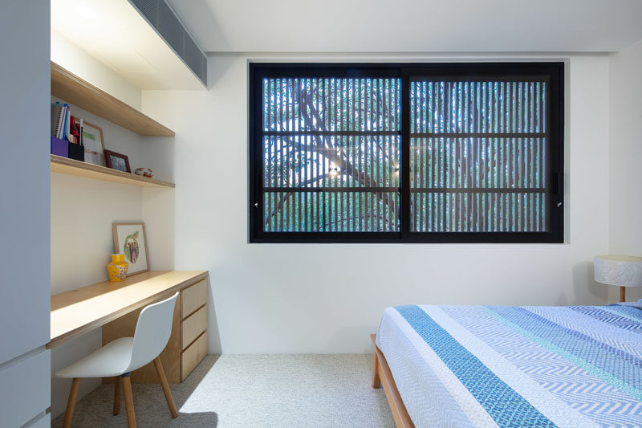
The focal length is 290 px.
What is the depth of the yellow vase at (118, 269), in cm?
213.1
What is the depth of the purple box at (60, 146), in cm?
147.2
